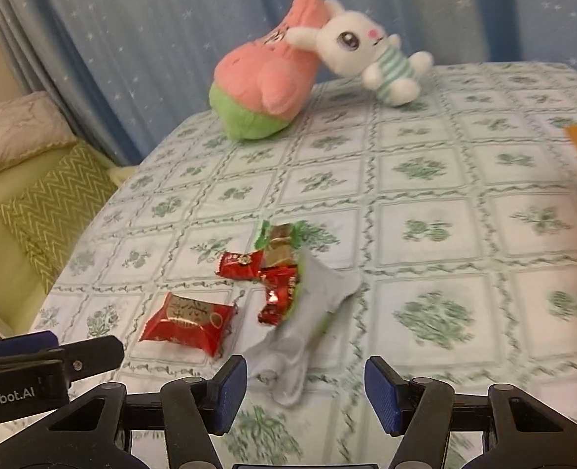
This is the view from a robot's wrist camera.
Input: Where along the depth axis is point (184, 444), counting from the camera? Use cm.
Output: About 6.2 centimeters from the camera.
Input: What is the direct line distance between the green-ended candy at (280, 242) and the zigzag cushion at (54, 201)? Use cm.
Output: That's roughly 102.5 centimeters.
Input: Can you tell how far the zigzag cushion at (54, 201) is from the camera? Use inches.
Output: It's roughly 39.7 inches from the lens.
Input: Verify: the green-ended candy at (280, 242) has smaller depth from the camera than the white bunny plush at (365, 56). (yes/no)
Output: yes
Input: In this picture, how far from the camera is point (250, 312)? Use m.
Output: Its depth is about 0.273 meters.
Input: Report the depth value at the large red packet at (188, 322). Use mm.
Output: Its depth is about 245 millimeters.
